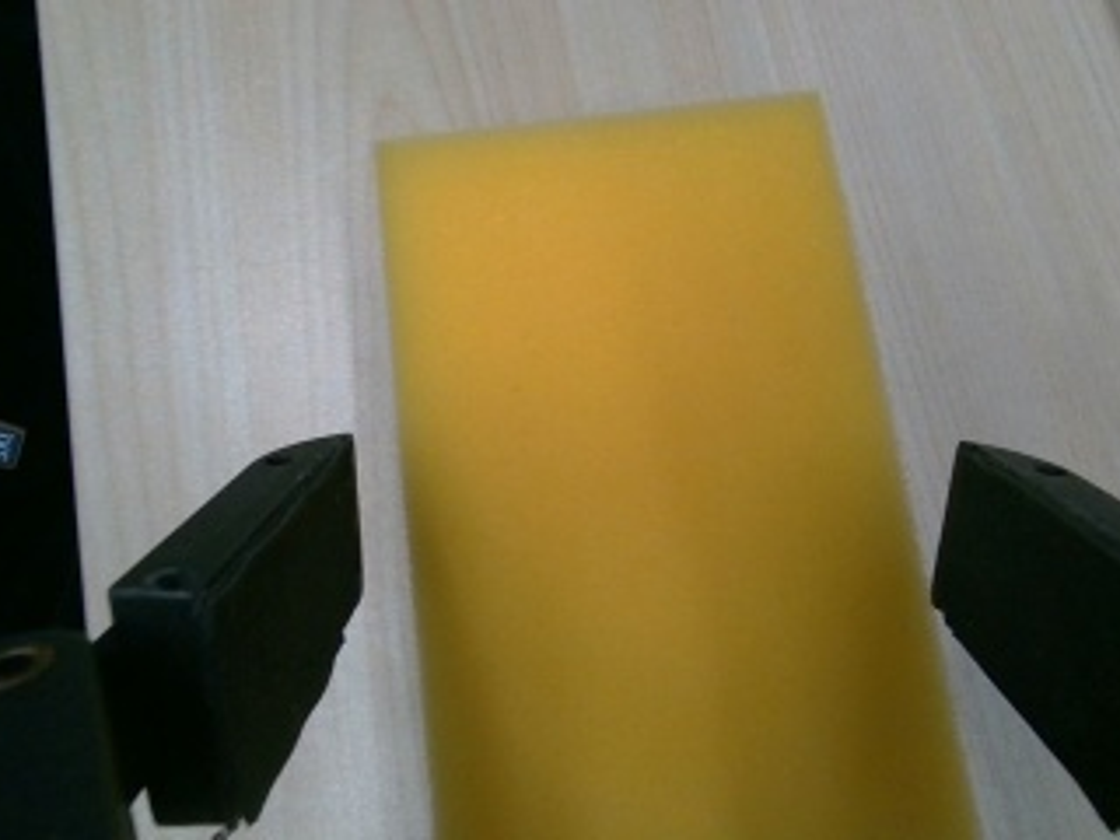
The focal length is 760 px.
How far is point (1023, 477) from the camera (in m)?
0.079
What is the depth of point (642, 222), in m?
0.140
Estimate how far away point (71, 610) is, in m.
0.239
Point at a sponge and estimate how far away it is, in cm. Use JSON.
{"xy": [684, 691], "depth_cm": 11.2}
